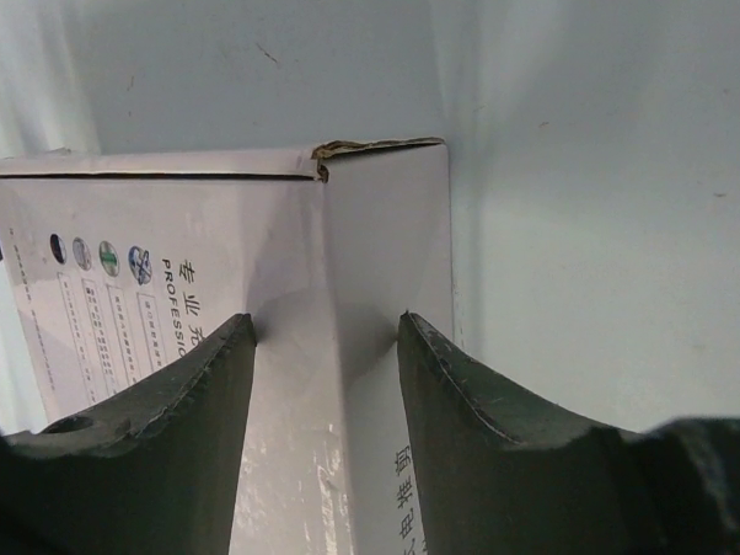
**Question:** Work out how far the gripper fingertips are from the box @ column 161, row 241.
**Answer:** 0.058 metres

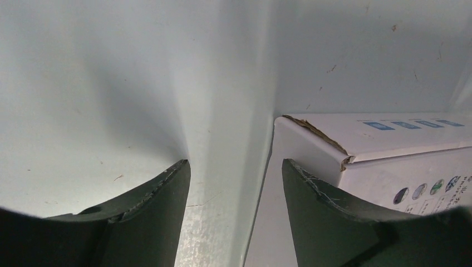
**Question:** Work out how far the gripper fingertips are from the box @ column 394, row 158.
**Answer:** 0.090 metres

